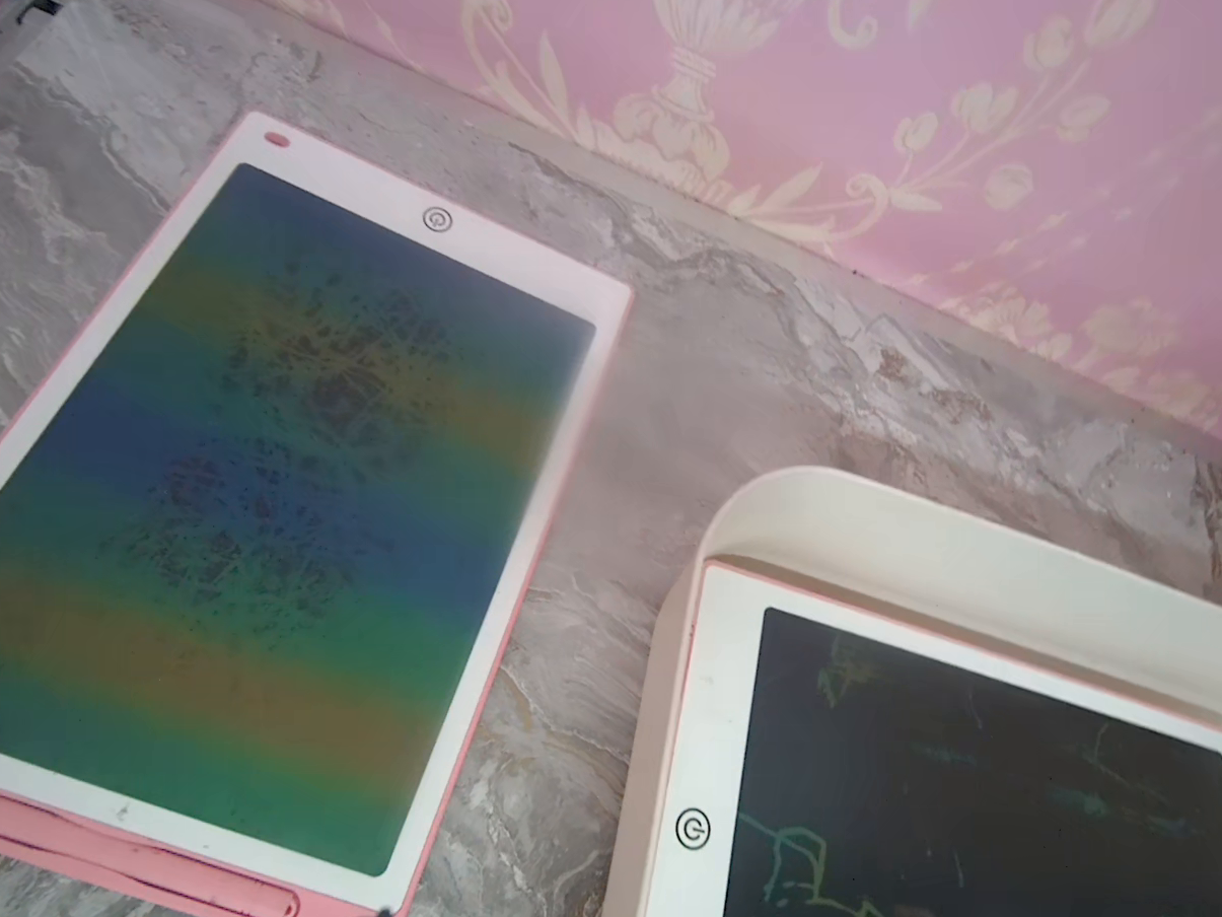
The breadth of the tablet at <187, 632> is about 188 mm.
The span of the tablet at <187, 632> along its longest direction is 272 mm.
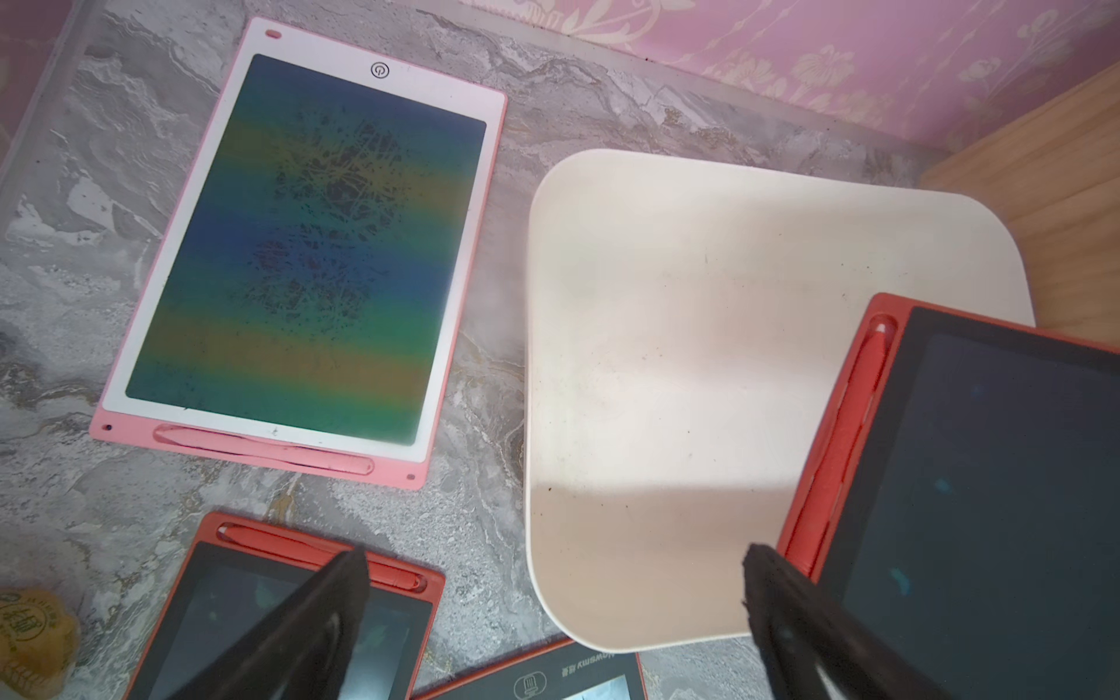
The span of the pink-framed tablet at <289, 343> along its longest direction is 285 mm.
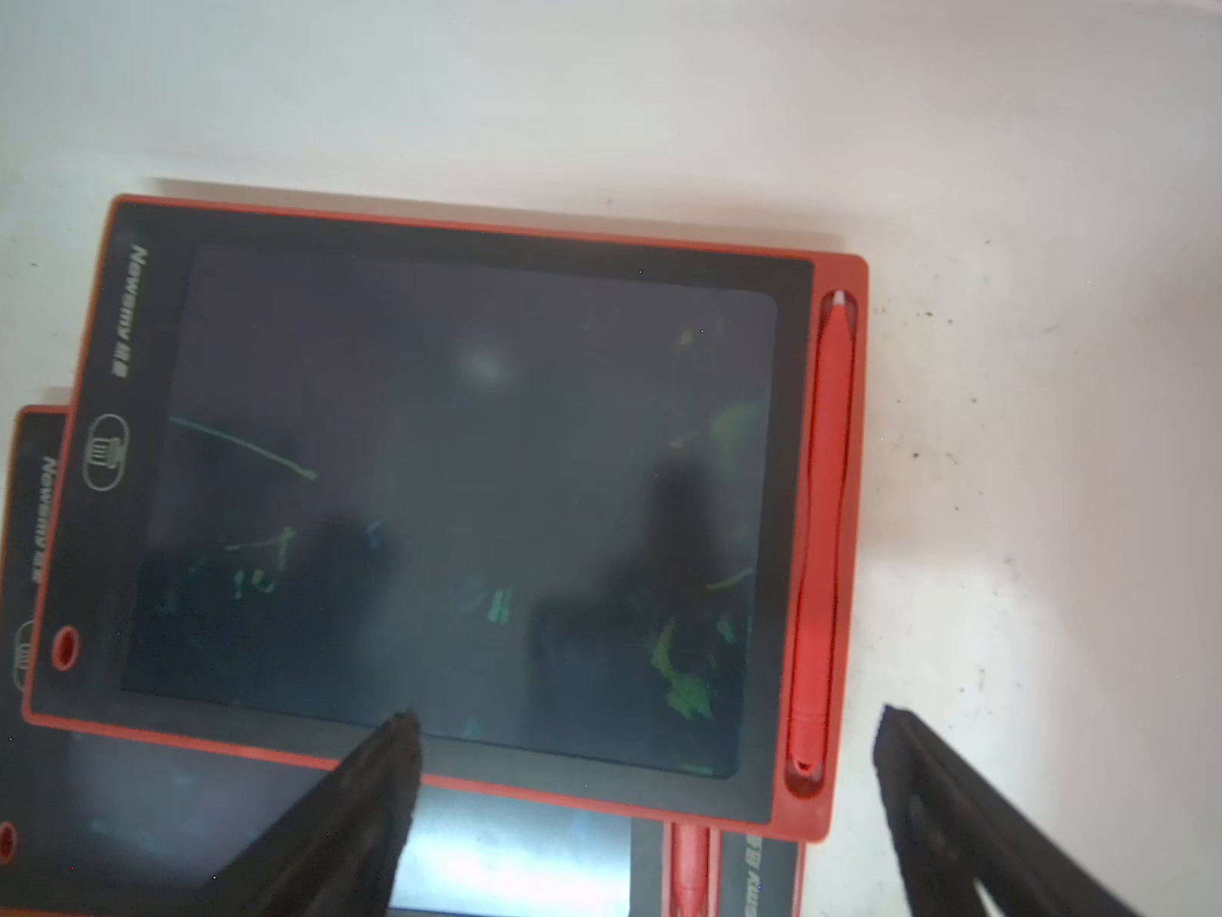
The span of the writing tablet at <442, 456> along its longest direction is 222 mm.
